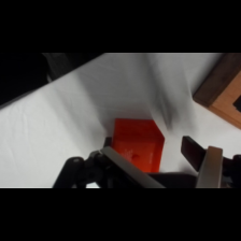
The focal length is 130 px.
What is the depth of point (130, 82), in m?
0.17
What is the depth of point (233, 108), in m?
0.14
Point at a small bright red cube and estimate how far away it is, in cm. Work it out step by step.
Location: (139, 146)
Endpoints: (111, 140), (163, 148)
Size in pixels = √((163 − 111)² + (148 − 140)²) = 53 px
True size ≈ 5.6 cm
Distance = focal length × true size / size in pixels = 130 × 5.6 / 53 = 13.7 cm
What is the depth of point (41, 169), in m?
0.22
